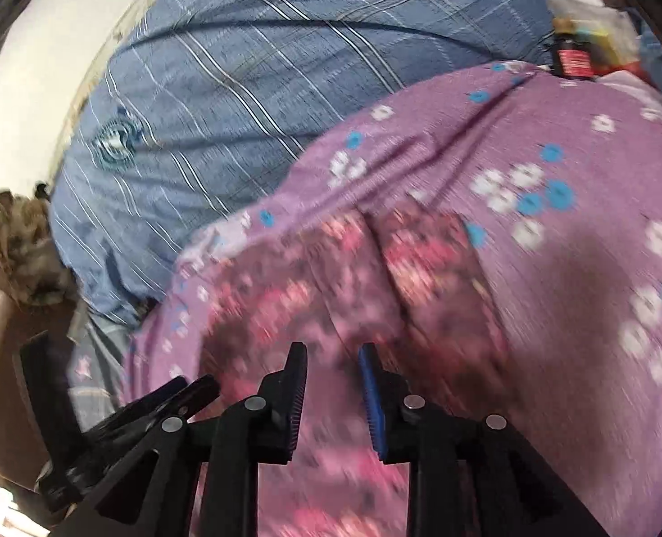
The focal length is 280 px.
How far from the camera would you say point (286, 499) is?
0.387 feet

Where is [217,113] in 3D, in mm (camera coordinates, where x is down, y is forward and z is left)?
(-214, 313, 154)

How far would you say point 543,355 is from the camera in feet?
0.351

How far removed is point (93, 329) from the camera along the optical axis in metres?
0.534

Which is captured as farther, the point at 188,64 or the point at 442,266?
the point at 188,64

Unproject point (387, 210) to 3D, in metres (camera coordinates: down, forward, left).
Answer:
(-0.046, 0.214, -0.045)

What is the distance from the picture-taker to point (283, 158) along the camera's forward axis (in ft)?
1.137

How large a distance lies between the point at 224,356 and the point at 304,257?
0.106 meters

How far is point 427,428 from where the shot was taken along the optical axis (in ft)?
0.216

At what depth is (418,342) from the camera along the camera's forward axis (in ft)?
0.460

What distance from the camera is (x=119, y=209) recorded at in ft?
1.356

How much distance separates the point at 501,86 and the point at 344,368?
31.0 cm

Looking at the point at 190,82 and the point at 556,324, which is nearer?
the point at 556,324

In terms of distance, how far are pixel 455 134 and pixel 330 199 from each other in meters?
0.137

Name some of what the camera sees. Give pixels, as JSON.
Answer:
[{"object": "purple sheet", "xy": [569, 240]}, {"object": "bottle", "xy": [569, 58]}]

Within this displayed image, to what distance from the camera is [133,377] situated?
424 mm

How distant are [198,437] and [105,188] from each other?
22.08 inches

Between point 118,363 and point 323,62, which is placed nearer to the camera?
point 323,62
